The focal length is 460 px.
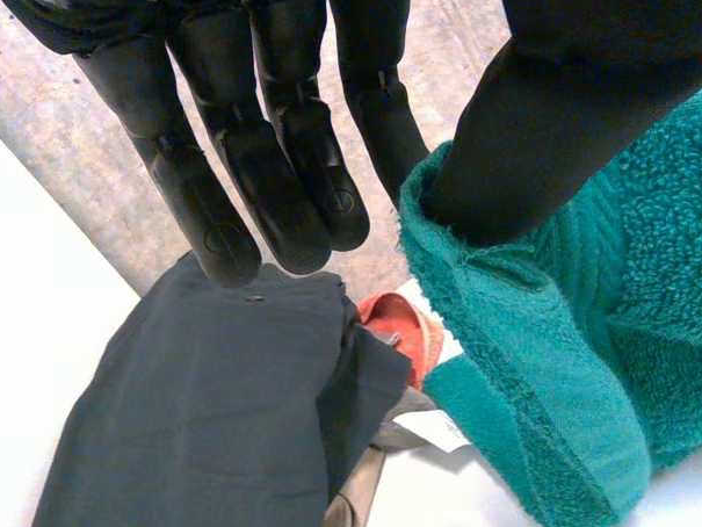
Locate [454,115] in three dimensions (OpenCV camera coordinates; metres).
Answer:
(0.141, -0.202, 0.625)

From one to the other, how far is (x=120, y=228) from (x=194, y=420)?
0.416 meters

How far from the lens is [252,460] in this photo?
259 millimetres

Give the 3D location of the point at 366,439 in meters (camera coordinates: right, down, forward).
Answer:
(0.011, 0.131, 0.335)

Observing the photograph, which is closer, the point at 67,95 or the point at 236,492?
the point at 236,492

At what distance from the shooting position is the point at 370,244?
2.159 ft

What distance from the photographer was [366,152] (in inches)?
24.65

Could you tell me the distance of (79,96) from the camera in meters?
0.577

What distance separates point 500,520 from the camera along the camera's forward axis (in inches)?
10.13

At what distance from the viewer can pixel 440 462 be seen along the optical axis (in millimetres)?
323

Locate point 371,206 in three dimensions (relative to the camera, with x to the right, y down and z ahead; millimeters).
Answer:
(30, -81, 645)

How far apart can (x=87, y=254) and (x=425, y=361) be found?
0.460 meters

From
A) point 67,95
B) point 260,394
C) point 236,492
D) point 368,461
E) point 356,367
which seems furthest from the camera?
point 67,95

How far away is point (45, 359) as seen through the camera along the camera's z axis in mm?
441

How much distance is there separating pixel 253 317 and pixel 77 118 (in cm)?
42.0

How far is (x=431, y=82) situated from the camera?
2.007ft

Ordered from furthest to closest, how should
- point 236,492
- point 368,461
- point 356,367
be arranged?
1. point 356,367
2. point 368,461
3. point 236,492

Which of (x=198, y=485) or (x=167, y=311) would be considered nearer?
(x=198, y=485)

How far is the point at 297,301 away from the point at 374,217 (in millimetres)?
277

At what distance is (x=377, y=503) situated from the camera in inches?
12.82

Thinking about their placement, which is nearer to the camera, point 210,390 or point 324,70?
point 210,390

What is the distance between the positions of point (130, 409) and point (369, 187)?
0.418 meters

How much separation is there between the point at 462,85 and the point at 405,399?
0.444m
